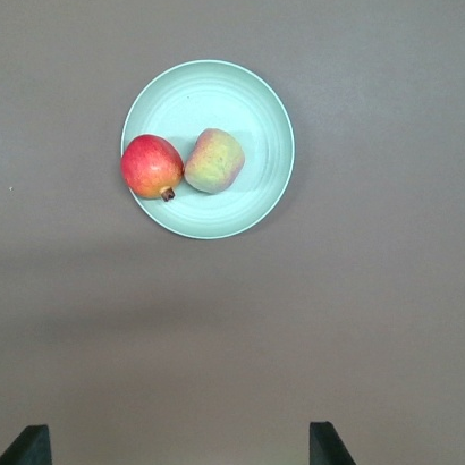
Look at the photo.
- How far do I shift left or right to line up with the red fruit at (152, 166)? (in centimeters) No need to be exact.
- In the left-right direction, the red fruit at (152, 166) is displaced from the claw by 5cm to the left.
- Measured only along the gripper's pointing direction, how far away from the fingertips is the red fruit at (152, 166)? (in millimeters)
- Counting only the direction the gripper points, the red fruit at (152, 166) is ahead of the jaw tips by 373mm.
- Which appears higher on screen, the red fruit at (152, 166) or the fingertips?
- In the picture, the red fruit at (152, 166) appears higher than the fingertips.
